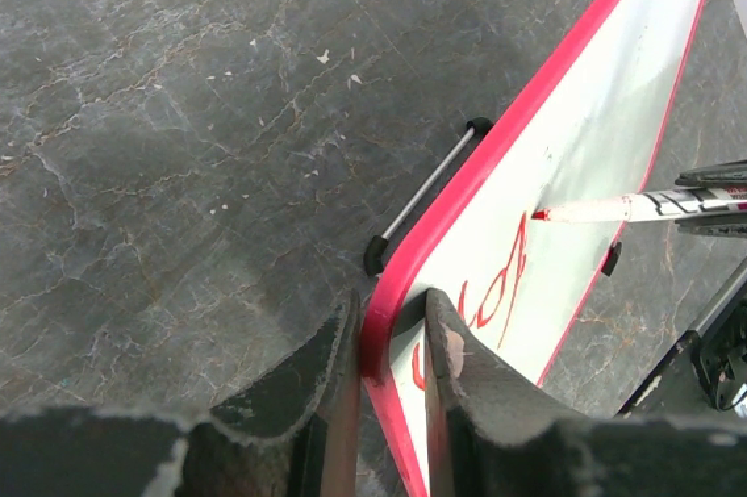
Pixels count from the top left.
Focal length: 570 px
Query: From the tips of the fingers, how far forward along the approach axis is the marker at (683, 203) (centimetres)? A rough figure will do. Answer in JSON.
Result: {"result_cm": 5}
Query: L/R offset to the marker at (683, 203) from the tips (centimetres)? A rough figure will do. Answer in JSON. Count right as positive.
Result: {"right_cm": 10}
